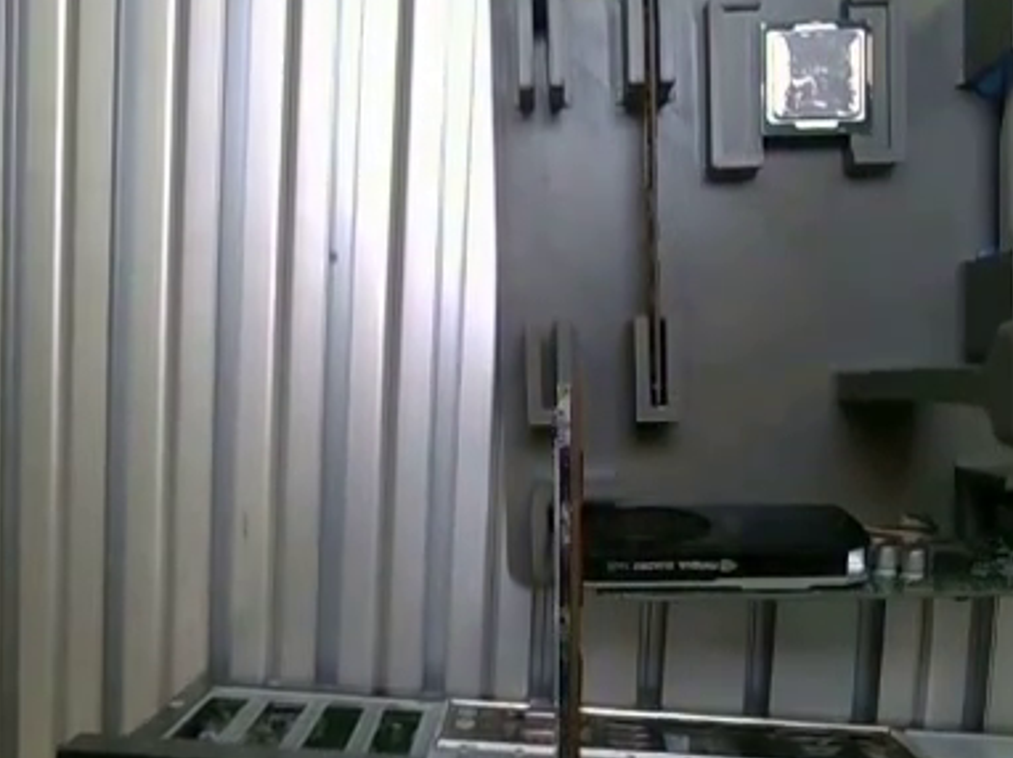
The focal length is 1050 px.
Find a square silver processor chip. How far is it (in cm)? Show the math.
Position in the image: (815, 59)
Endpoints: (816, 22), (816, 131)
Apparent size = 131 - 22 = 109 px
Physical size ≈ 3.5 cm
Depth = focal length × physical size / apparent size = 1050 × 3.5 / 109 = 33.7 cm
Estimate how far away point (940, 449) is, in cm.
36.1
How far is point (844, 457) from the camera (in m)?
0.36
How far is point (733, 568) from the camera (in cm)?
29.4
